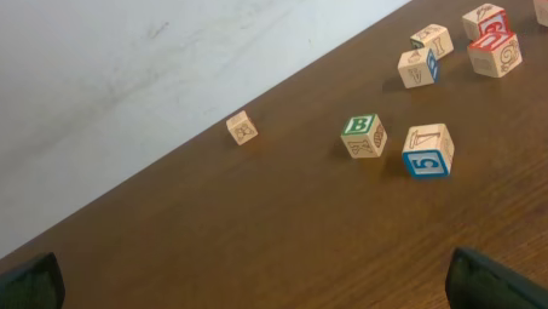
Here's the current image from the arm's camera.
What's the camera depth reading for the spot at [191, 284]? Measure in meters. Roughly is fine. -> approximately 0.38m
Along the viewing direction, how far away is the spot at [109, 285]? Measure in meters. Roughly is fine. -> approximately 0.45m
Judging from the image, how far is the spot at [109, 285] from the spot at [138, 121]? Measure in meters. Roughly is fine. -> approximately 0.26m
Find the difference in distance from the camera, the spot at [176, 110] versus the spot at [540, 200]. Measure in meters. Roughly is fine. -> approximately 0.35m
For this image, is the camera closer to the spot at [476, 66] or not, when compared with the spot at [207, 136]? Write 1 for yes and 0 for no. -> 1
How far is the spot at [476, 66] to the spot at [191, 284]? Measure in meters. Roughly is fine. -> approximately 0.35m
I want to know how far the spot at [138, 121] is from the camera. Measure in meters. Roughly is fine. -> approximately 0.61m
